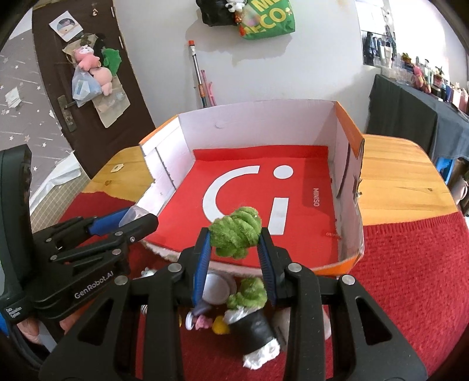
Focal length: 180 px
grip width for the fuzzy green plush located at 236,232 = 3.4 centimeters
